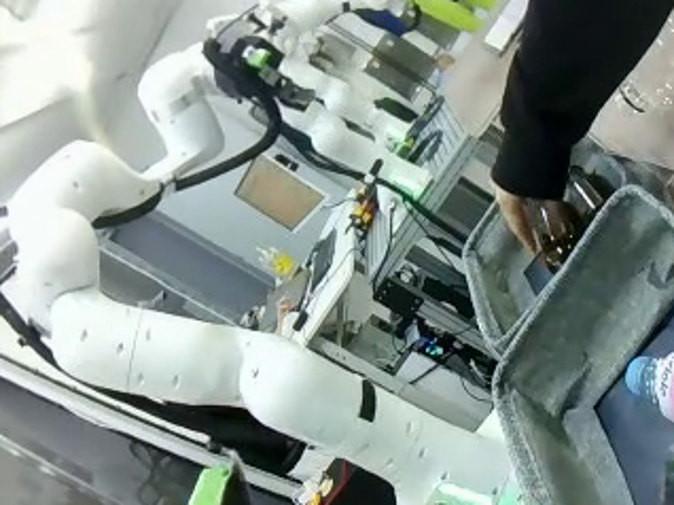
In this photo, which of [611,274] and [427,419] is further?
[427,419]

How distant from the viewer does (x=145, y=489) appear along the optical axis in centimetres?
367.0

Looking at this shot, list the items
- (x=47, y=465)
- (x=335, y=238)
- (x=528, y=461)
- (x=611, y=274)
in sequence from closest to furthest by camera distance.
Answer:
(x=528, y=461), (x=611, y=274), (x=335, y=238), (x=47, y=465)

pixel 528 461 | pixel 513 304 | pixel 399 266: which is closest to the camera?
pixel 528 461

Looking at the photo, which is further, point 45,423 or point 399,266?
point 45,423

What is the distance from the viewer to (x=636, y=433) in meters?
0.572

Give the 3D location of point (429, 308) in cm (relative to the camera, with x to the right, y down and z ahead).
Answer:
(31.1, 19.0, 259.0)

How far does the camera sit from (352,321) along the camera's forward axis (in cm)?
236.7

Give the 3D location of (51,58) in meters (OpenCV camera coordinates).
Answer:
(-1.477, -0.985, 3.697)

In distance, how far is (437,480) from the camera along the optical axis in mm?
1006

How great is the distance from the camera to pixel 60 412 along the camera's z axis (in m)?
3.715

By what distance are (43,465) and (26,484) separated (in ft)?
0.499

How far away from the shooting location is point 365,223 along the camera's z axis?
2.738 metres

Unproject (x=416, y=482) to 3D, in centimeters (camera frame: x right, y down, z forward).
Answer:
(10.5, 31.7, 102.4)

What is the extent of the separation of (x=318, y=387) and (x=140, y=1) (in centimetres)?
398.1

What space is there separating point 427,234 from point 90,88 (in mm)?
2806

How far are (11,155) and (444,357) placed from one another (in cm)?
248.2

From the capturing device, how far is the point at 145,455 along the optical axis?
384.5 cm

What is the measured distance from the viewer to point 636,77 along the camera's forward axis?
0.981m

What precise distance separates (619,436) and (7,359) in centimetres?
325.5

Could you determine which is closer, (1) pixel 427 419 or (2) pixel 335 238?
(1) pixel 427 419

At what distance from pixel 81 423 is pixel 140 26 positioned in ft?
7.967

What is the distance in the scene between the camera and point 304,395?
38.41 inches
